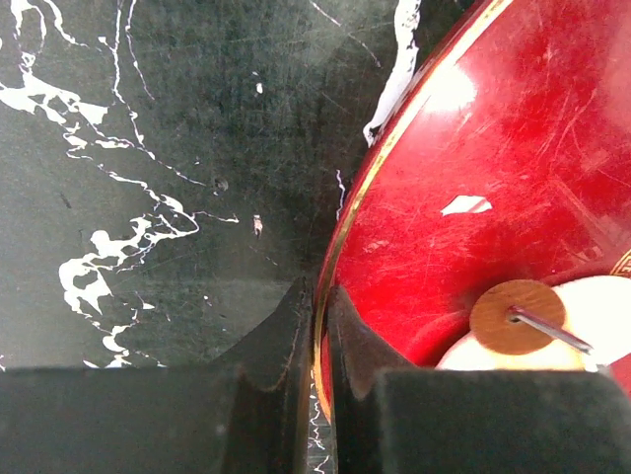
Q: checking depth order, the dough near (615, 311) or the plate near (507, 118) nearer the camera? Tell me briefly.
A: The plate, by the look of it.
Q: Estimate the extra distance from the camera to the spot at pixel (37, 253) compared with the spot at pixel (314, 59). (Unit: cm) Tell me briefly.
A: The spot at pixel (37, 253) is farther by 3.3cm.
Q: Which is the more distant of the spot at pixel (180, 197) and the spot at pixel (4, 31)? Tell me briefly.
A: The spot at pixel (180, 197) lies farther out.
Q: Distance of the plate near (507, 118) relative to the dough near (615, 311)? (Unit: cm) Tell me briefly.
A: I get 10.2cm.
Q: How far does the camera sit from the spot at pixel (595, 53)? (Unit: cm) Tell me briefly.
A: It's about 10.9cm away.
